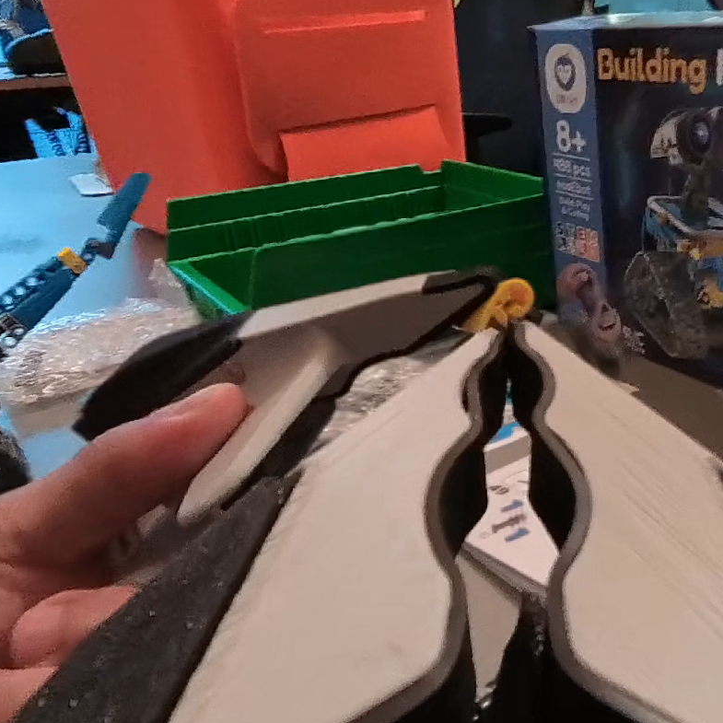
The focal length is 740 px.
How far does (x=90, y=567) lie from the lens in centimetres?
19.1

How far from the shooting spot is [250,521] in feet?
0.300

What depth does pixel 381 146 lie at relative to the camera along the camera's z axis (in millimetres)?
770

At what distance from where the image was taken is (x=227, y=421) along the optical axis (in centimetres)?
17.7

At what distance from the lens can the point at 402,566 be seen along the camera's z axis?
0.081 m

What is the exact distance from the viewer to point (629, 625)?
2.72 inches

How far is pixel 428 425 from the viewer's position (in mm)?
104

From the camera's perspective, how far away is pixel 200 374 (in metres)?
0.194

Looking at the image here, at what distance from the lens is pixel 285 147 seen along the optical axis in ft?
2.351
